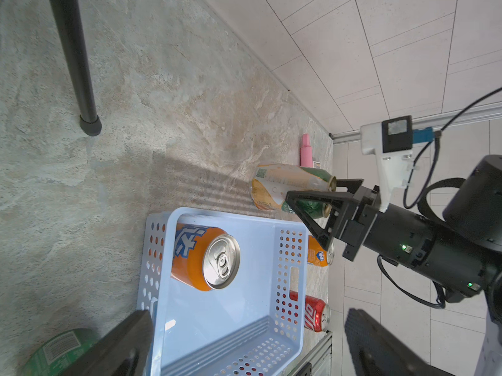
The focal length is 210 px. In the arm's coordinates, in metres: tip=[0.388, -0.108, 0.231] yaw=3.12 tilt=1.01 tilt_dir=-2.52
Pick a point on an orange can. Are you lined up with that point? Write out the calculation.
Orange can: at (207, 249)
Spot straight below the gripper: (94, 256)
Offset right in the picture ≈ 0.061 m
Offset up in the picture ≈ 0.009 m
Picture right, in the arm's axes = (cos(yaw), sin(yaw)) = (cos(3.12), sin(3.12)) = (-1.000, 0.022)
Picture up, in the arm's axes = (-sin(yaw), cos(yaw)) = (-0.022, -1.000)
Move = offset right × picture right + offset up × picture up = 0.061 × (-1.000, 0.022) + 0.009 × (-0.022, -1.000) = (-0.061, -0.008) m
Target = tip + move = (0.388, -0.108) + (-0.061, -0.008) = (0.327, -0.116) m
Length of the move = √((-0.061)² + (-0.008)²) = 0.062 m
Lined up (within 0.02 m)? 0.062 ≥ 0.02, so no
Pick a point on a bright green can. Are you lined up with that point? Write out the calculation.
Bright green can: at (59, 353)
Spot straight below the gripper: (94, 256)
Offset right in the picture ≈ -0.033 m
Offset up in the picture ≈ -0.069 m
Picture right, in the arm's axes = (cos(yaw), sin(yaw)) = (cos(3.12), sin(3.12)) = (-1.000, 0.022)
Picture up, in the arm's axes = (-sin(yaw), cos(yaw)) = (-0.022, -1.000)
Move = offset right × picture right + offset up × picture up = -0.033 × (-1.000, 0.022) + (-0.069) × (-0.022, -1.000) = (0.035, 0.068) m
Target = tip + move = (0.388, -0.108) + (0.035, 0.068) = (0.423, -0.040) m
Length of the move = √(0.035² + 0.068²) = 0.076 m
Lined up (within 0.02 m)? 0.076 ≥ 0.02, so no
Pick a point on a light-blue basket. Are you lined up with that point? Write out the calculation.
Light-blue basket: at (232, 331)
Spot straight below the gripper: (94, 256)
Offset right in the picture ≈ 0.222 m
Offset up in the picture ≈ -0.164 m
Picture right, in the arm's axes = (cos(yaw), sin(yaw)) = (cos(3.12), sin(3.12)) = (-1.000, 0.022)
Picture up, in the arm's axes = (-sin(yaw), cos(yaw)) = (-0.022, -1.000)
Move = offset right × picture right + offset up × picture up = 0.222 × (-1.000, 0.022) + (-0.164) × (-0.022, -1.000) = (-0.218, 0.169) m
Target = tip + move = (0.388, -0.108) + (-0.218, 0.169) = (0.170, 0.061) m
Length of the move = √((-0.218)² + 0.169²) = 0.276 m
Lined up (within 0.02 m)? 0.276 ≥ 0.02, so no
